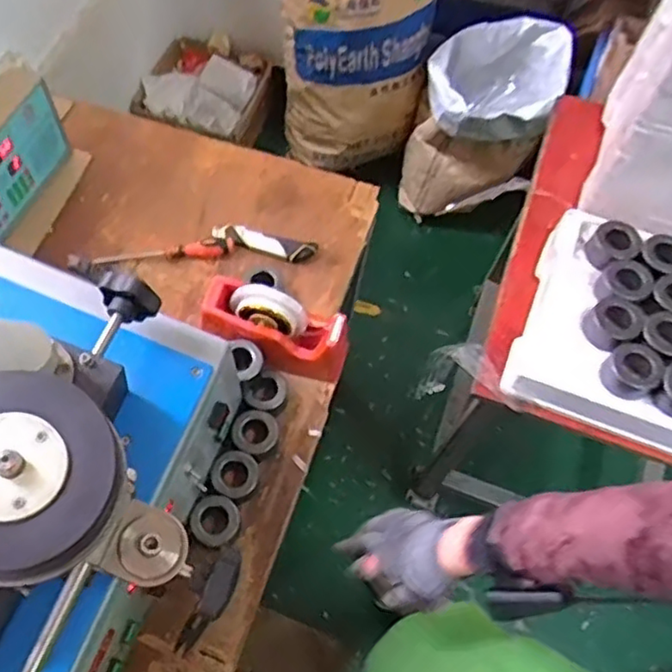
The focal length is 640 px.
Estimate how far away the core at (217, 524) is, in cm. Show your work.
Edges: (214, 494), (214, 548)
Real size ≈ 6.7 cm
Size in the image = 548 − 494 = 54 px
Distance from the camera = focal length × real size ÷ size in the image = 640 × 6.7 ÷ 54 = 79.4 cm
